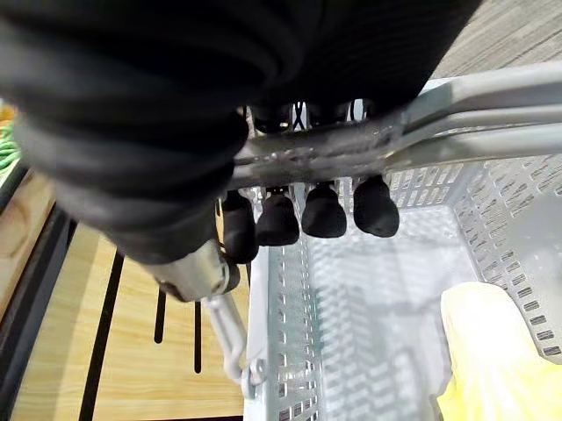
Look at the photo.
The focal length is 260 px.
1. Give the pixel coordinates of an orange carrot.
I can't answer that: there isn't an orange carrot in the photo.
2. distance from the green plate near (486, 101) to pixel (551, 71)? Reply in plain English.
I don't see any green plate in this image.
3. How far is pixel (533, 183) from where the picture was taken? Reply in plain English.
I'd say 24.0 centimeters.
4. What's the z-distance of the grey bar handle near (439, 141) from the camera? Reply in plain English.
It's about 8.9 centimeters away.
